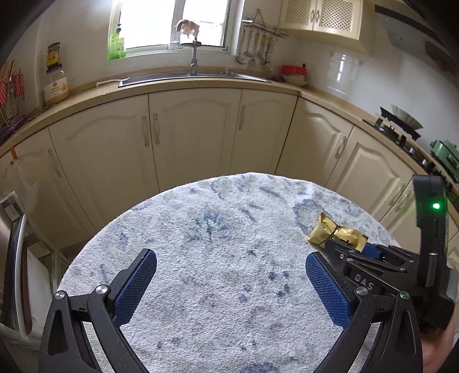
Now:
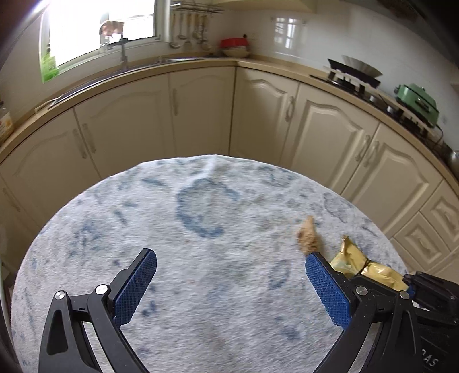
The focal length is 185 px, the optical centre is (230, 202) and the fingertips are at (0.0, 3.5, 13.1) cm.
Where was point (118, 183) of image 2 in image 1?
[236, 184]
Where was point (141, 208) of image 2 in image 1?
[266, 211]
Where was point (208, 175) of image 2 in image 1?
[311, 197]
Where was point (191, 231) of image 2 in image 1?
[307, 237]
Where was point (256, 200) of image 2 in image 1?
[342, 223]
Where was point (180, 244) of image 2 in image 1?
[302, 244]
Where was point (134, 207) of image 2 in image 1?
[259, 209]
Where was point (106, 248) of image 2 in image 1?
[239, 239]
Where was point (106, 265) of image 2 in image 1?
[240, 253]
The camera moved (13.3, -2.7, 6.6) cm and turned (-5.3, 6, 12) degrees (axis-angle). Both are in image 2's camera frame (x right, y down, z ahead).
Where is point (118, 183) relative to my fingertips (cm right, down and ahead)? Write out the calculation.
Match in image 1: (236, 184)
Lens distortion: too large to triangulate
Estimated depth ≈ 23.5 cm
Right of the camera ≈ -16.6 cm
Down from the camera ≈ -2.8 cm
From the fingertips = (right, down, depth) - fingertips = (-16.6, -2.8, 23.5) - (0.0, 3.5, 13.1) = (-16.6, -6.3, 10.4) cm
Between the fingers? no
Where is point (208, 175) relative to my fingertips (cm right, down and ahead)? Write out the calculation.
Match in image 1: (311, 197)
Lens distortion: too large to triangulate
Estimated depth ≈ 25.3 cm
Right of the camera = (x - centre x) × depth / focal length = (208 - 230) × 25.3 / 185 = -3.0 cm
Down from the camera = (y - centre y) × depth / focal length = (175 - 202) × 25.3 / 185 = -3.7 cm
From the fingertips = (right, down, depth) - fingertips = (-3.0, -3.7, 25.3) - (0.0, 3.5, 13.1) = (-3.0, -7.2, 12.2) cm
Between the fingers? no
